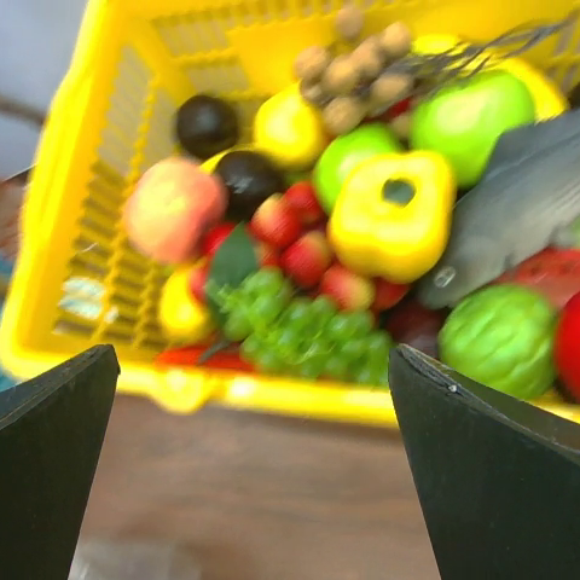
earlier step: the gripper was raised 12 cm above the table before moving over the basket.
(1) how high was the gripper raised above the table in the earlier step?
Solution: it was raised 12 cm above the table.
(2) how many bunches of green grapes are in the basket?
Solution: there is one bunch of green grapes.
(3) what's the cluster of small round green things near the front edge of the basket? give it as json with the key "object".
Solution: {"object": "bunch of grapes"}
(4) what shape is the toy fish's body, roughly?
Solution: it's long and tapered.
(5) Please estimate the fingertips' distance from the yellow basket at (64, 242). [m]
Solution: Distance is 0.242 metres.
